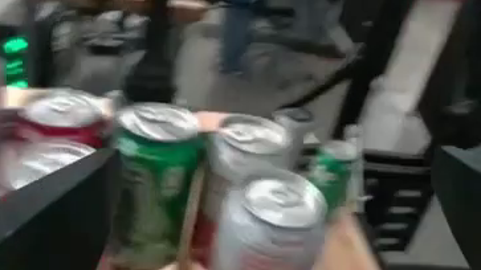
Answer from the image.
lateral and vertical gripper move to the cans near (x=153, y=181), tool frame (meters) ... 0.07 left and 0.10 down
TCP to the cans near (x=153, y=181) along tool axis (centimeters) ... 16
